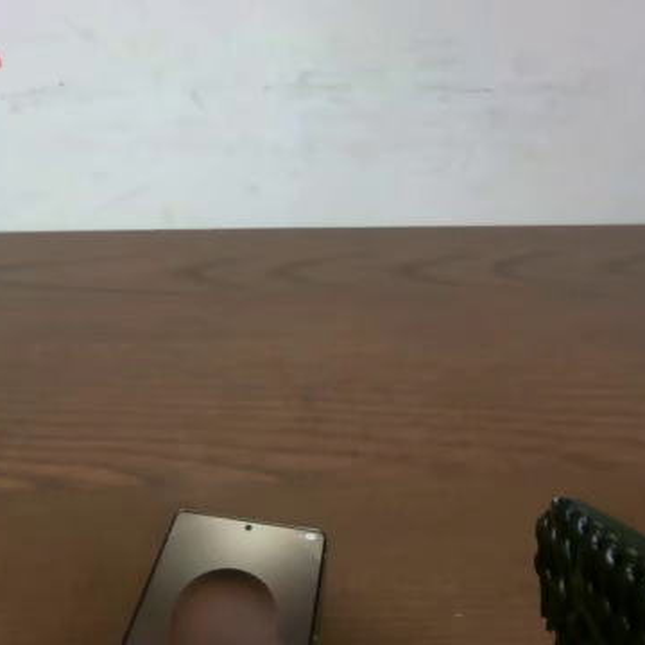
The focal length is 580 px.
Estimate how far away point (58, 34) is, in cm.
51.1
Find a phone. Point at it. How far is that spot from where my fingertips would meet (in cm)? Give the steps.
Where the fingertips would meet: pixel (264, 529), depth ≈ 9.5 cm
Phone: pixel (232, 593), depth ≈ 25.1 cm
Forward = object depth - fingertip depth = 25.1 - 9.5 = 15.6 cm
Right of the fingertips ≈ -1.5 cm
Down from the fingertips ≈ 8.3 cm
Total distance = √(forward² + right² + down²) = √(15.6² + (-1.5)² + 8.3²) = 17.7 cm
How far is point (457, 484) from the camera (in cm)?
31.8
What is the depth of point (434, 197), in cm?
61.8
